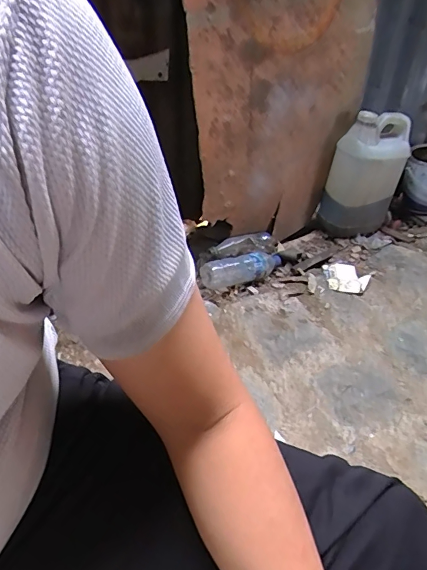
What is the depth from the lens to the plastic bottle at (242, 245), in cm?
110.6
